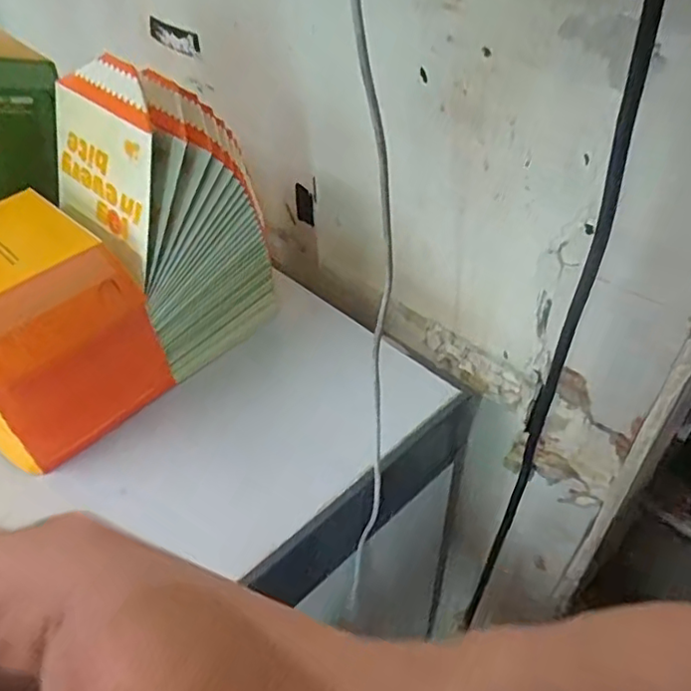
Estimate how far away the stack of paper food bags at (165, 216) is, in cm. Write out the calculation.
Edge pixels: (78, 69), (251, 334)
True size ≈ 22.6 cm
Apparent size = √((251 − 78)² + (334 − 69)²) = 316 px
Focal length ≈ 610 px
Distance from the camera = focal length × true size / apparent size = 610 × 22.6 / 316 = 43.6 cm
